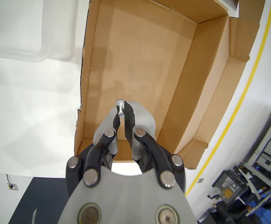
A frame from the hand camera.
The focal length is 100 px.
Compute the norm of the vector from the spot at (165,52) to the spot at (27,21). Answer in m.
approximately 0.257 m
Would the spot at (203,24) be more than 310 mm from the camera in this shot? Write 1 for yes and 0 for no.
0
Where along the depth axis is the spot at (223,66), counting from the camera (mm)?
approximately 301 mm
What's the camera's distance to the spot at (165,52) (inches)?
approximately 8.5 in
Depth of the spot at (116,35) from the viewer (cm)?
approximately 18.6 cm
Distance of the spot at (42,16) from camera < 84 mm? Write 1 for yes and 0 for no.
0
